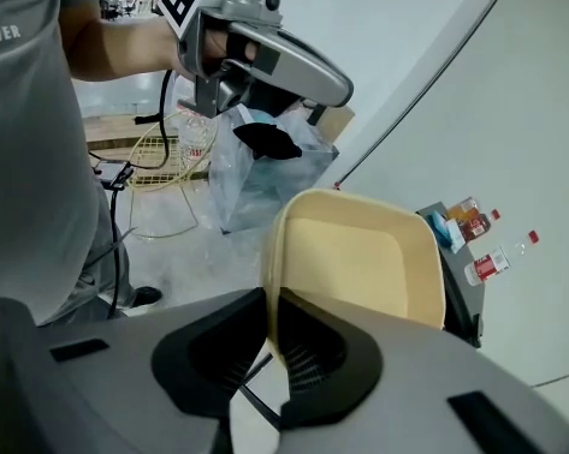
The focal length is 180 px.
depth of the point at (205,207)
Roughly 50.1 in
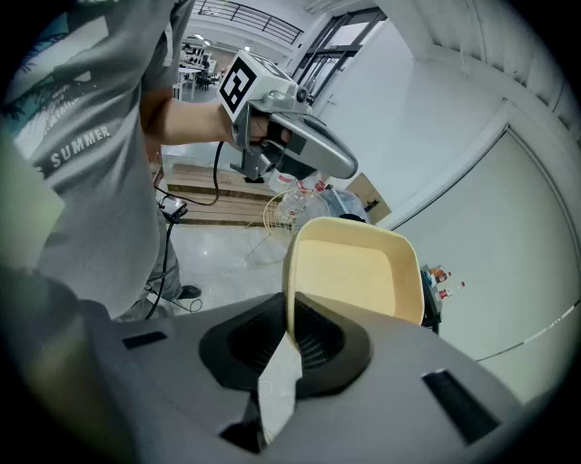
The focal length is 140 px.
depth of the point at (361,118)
Roughly 52.2 in
